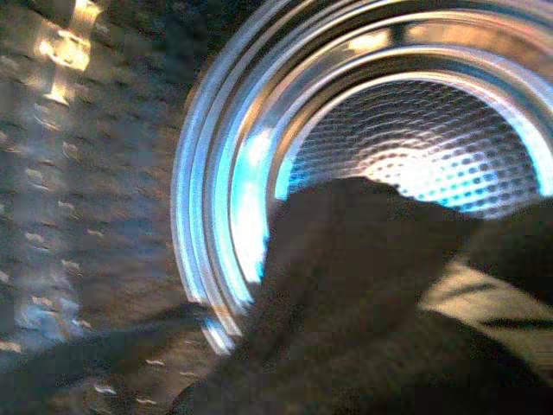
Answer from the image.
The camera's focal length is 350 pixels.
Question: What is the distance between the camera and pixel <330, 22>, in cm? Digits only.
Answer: 43.1

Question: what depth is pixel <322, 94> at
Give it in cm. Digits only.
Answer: 48.4

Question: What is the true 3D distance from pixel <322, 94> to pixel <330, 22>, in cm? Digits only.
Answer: 9.1

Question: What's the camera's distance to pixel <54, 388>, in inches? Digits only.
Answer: 4.5

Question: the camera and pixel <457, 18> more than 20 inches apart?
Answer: No.

